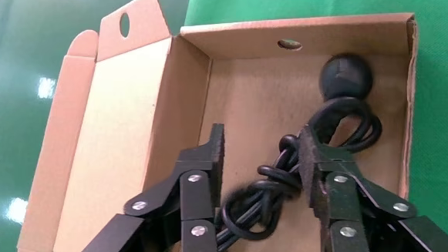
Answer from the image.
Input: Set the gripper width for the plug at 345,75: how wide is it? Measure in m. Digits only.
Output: 0.038
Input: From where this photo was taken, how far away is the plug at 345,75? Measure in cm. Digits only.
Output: 23.9
